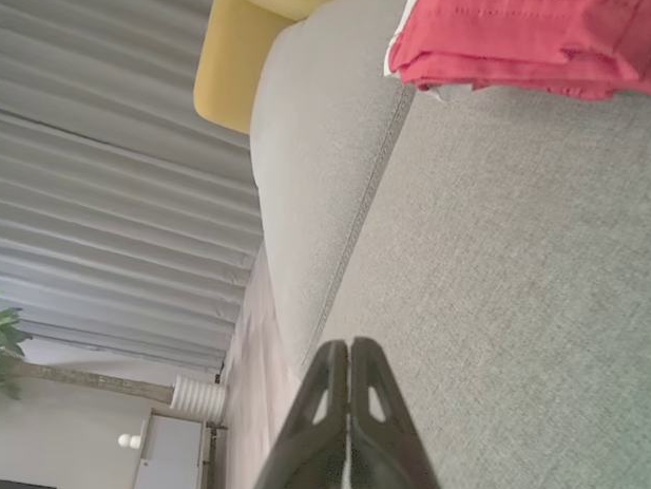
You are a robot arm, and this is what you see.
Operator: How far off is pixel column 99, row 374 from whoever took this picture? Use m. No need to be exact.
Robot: 3.5 m
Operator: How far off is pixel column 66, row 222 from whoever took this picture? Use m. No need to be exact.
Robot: 3.7 m
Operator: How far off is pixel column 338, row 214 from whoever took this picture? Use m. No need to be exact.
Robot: 0.6 m
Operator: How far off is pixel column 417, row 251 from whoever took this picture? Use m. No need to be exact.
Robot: 0.3 m
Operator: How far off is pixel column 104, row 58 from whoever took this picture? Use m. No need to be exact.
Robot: 3.4 m
